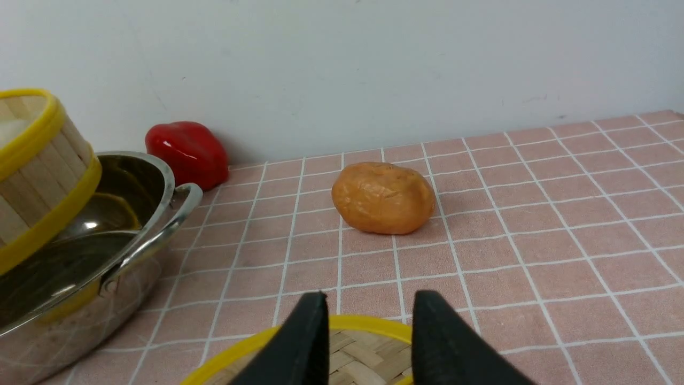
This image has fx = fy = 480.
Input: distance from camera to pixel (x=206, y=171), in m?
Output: About 0.511 m from the camera.
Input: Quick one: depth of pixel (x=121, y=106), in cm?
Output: Approximately 54.4 cm.
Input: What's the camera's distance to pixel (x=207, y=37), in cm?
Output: Close to 49.3 cm.
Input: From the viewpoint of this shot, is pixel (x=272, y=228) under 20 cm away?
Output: No.
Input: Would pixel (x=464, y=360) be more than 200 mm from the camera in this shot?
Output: No.
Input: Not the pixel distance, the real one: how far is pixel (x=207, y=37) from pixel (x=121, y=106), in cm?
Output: My estimate is 13.6 cm.
